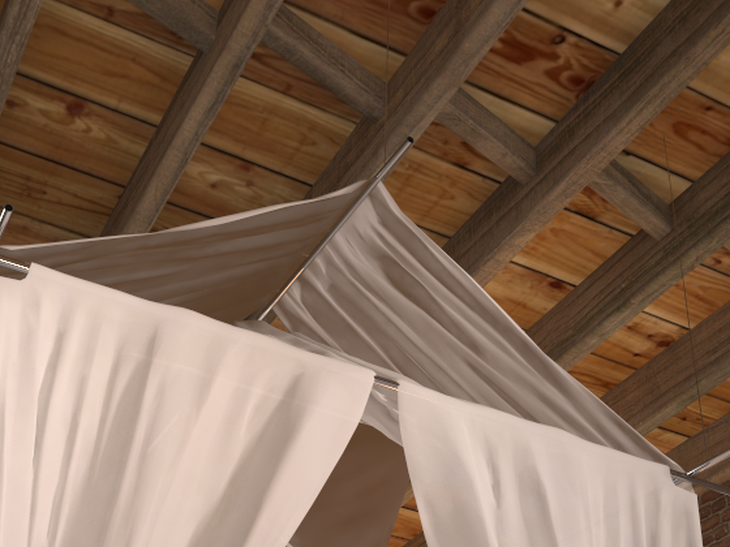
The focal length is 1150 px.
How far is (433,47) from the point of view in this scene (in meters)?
3.57

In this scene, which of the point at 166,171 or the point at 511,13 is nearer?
the point at 511,13

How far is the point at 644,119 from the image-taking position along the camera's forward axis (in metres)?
3.61

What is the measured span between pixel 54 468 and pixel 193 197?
2227 millimetres

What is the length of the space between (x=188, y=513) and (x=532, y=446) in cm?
88

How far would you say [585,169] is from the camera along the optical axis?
3761 millimetres

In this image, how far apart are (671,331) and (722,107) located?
1.21 m

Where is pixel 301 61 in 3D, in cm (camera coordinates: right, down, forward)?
(-20, -63, 361)

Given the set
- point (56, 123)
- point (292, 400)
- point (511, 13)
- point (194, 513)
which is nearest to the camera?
point (194, 513)

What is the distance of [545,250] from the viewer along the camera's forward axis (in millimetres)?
4460

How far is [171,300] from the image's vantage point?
9.53ft

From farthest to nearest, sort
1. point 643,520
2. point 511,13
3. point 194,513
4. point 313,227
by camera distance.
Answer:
point 511,13 → point 313,227 → point 643,520 → point 194,513

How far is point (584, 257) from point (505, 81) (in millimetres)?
943

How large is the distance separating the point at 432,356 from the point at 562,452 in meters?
0.55

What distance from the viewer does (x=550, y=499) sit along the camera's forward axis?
2.58 meters

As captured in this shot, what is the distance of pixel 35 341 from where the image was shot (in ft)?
7.08

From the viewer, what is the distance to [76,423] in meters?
2.14

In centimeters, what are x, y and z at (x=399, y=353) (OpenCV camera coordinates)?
(10, 22, 319)

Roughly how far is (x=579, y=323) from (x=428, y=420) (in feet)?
6.83

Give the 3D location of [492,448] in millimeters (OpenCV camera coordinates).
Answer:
(292, 400, 2616)

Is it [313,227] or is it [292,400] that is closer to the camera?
[292,400]

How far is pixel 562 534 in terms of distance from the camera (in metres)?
2.55

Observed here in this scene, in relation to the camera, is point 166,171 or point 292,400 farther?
point 166,171
